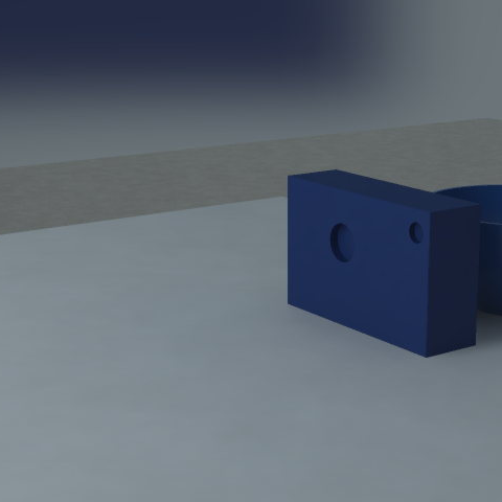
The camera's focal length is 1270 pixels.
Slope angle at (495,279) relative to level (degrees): 64
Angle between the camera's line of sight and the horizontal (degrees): 14
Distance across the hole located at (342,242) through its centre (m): 0.031
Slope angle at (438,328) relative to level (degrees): 90
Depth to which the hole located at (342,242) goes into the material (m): 0.008
